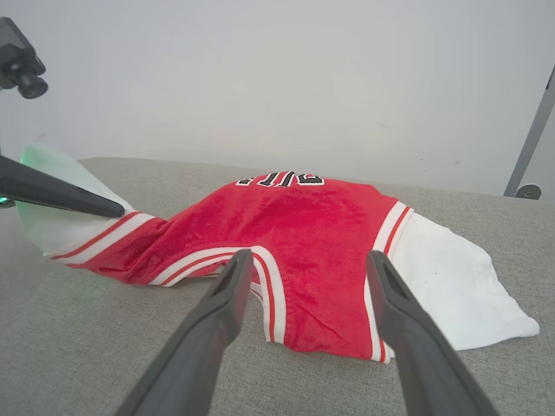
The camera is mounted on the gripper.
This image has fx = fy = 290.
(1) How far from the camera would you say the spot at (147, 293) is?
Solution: 10.8 inches
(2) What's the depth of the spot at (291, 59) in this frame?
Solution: 20.4 inches
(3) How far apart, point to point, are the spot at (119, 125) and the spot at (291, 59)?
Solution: 18.7 inches
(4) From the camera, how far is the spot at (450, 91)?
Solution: 18.0 inches
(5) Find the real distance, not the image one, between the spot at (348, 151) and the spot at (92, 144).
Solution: 26.9 inches
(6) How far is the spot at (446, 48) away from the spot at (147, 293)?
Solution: 21.0 inches
